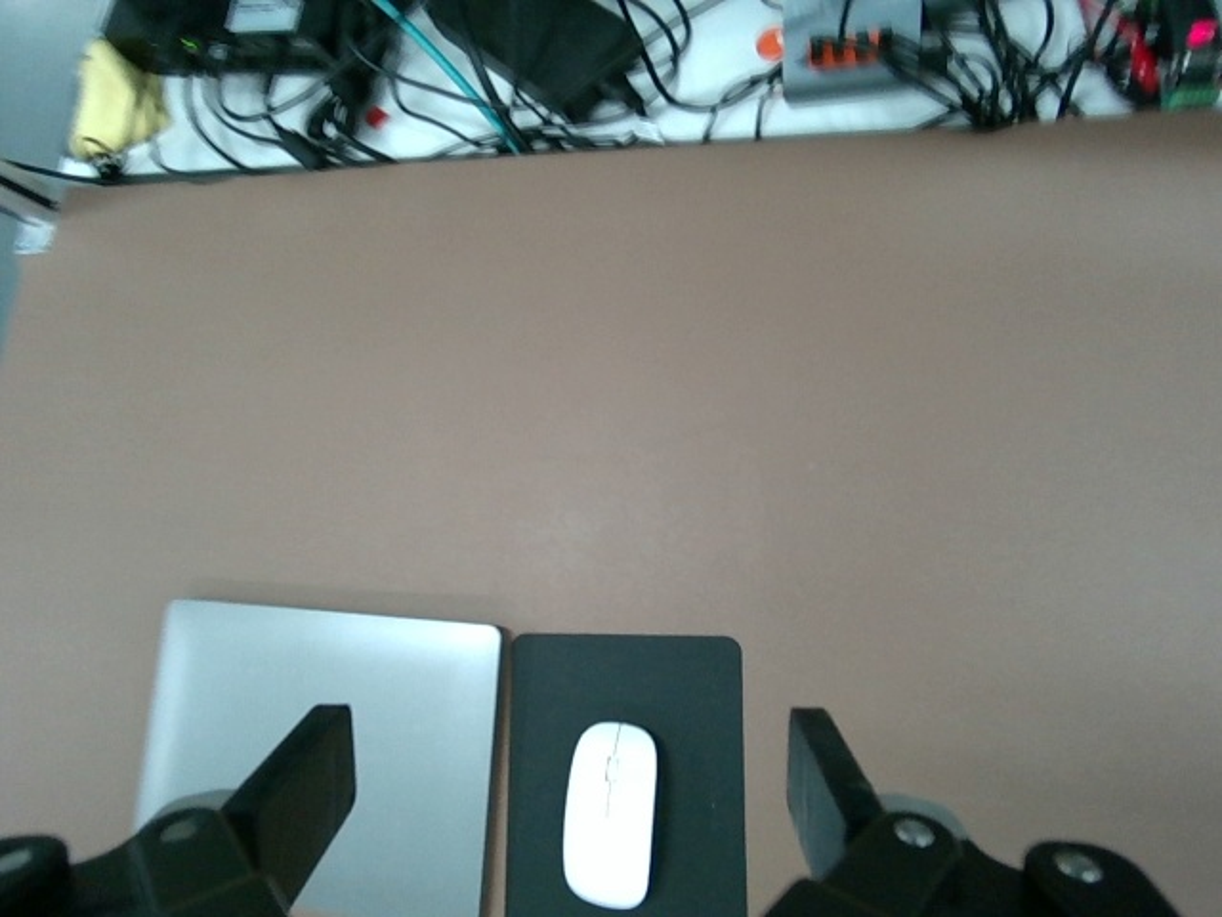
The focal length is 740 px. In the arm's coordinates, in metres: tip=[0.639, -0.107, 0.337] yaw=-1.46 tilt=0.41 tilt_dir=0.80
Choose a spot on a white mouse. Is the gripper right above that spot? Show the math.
White mouse: at (613, 774)
Going straight down, the gripper lands at: (743, 669)
Gap right in the picture ~ -0.083 m
Gap up in the picture ~ -0.063 m
Picture right, in the arm's axes = (cos(yaw), sin(yaw)) = (cos(-1.46), sin(-1.46)) = (0.111, -0.994)
Picture up, in the arm's axes = (-sin(yaw), cos(yaw)) = (0.994, 0.111)
Move = gap right * picture right + gap up * picture up = -0.083 * (0.111, -0.994) + (-0.063) * (0.994, 0.111) = (-0.072, 0.076) m
Target = tip + move = (0.639, -0.107) + (-0.072, 0.076) = (0.567, -0.031) m
Distance to move = sqrt((-0.072)**2 + 0.076**2) = 0.105 m
Lined up (within 0.02 m)? 0.105 >= 0.02, so no
